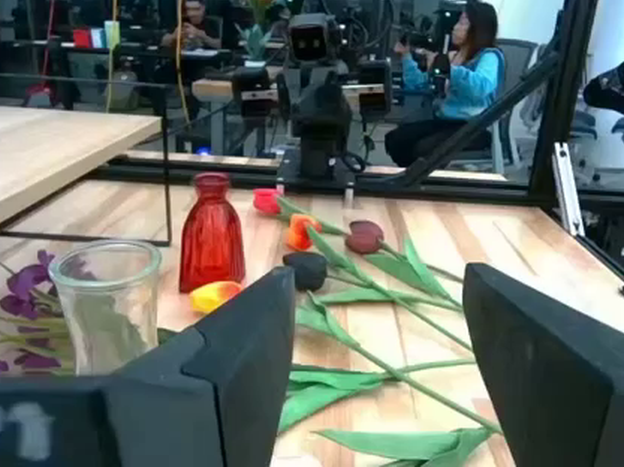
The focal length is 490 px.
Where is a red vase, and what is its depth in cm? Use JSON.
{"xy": [211, 240], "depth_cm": 44.4}
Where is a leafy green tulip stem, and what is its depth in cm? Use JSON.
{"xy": [355, 346], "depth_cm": 39.1}
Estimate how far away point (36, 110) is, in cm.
49.8
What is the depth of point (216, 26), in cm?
437.6
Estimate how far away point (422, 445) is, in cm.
30.6
